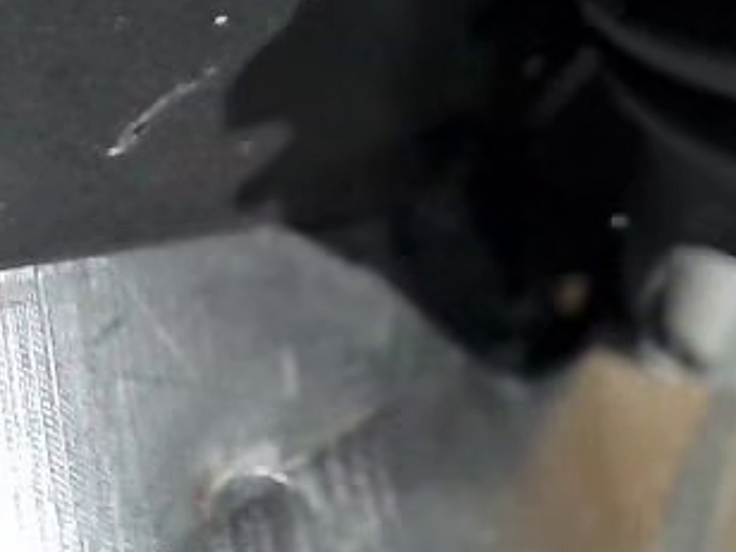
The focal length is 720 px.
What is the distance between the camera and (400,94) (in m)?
0.088

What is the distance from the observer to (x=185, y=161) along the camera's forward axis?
0.078 metres

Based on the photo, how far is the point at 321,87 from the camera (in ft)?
0.271

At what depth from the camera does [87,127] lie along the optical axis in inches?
2.76

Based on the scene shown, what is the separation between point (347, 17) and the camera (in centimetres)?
7.9

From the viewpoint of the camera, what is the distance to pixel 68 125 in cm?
6.9

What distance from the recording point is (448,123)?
0.315ft
